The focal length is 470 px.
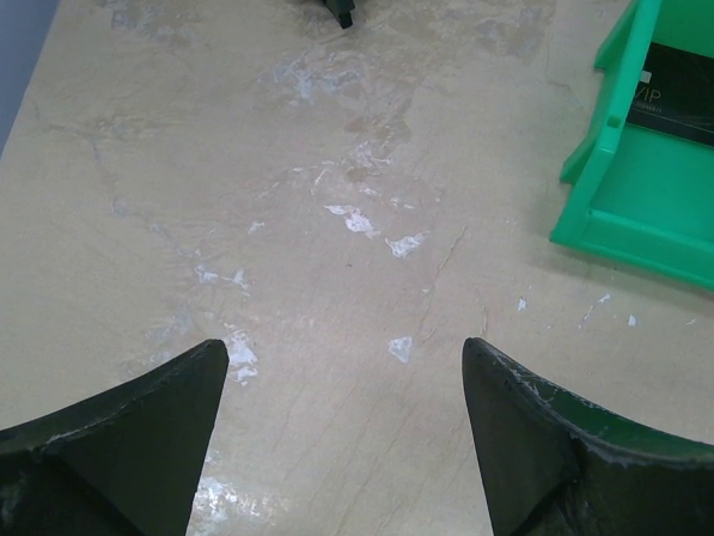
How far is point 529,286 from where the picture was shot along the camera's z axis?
12.09 inches

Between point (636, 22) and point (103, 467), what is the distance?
0.315m

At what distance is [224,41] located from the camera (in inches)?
14.47

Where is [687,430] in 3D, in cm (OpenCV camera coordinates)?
(20.6, 10.1, 28.1)

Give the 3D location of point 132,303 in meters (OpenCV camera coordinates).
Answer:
(-0.161, 0.025, 0.335)

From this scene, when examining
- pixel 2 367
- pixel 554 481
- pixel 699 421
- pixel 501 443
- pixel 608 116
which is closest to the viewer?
pixel 554 481

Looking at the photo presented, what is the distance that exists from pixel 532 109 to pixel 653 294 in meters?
0.152

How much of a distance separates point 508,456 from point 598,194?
0.867 ft

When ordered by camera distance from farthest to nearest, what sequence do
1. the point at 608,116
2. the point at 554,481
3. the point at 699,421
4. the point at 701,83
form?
the point at 701,83 → the point at 699,421 → the point at 608,116 → the point at 554,481

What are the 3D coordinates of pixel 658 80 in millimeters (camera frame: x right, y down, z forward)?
(210, -130, 316)

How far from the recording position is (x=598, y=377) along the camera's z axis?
29.2 centimetres

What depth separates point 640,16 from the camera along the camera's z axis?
0.825 ft

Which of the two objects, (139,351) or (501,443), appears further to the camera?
(139,351)

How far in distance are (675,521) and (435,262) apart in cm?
26.8

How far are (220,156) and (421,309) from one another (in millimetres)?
186

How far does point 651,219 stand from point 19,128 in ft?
1.564

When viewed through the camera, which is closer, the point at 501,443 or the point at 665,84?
the point at 501,443

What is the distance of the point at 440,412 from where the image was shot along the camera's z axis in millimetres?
299

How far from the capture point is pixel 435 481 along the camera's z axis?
11.47 inches

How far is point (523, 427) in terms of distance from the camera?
0.092 meters

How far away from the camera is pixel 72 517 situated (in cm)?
7.0

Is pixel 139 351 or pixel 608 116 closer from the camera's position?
pixel 608 116

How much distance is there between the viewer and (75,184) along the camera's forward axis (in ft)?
1.173
